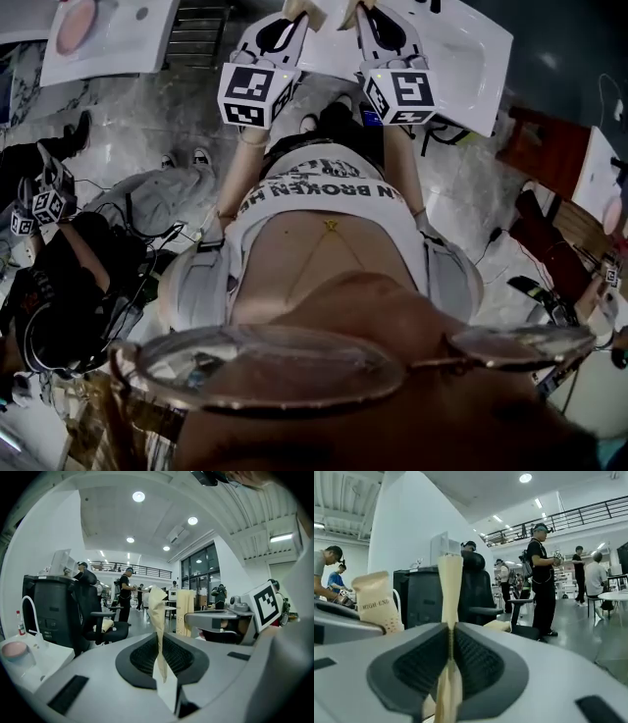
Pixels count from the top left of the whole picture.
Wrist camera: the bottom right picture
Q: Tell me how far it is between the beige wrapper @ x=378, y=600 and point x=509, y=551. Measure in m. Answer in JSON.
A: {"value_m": 6.66}
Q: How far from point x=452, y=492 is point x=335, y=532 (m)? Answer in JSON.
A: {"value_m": 5.52}
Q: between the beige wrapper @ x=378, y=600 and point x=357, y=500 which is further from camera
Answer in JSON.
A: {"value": "point x=357, y=500"}
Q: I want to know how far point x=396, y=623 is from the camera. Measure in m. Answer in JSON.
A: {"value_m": 0.14}
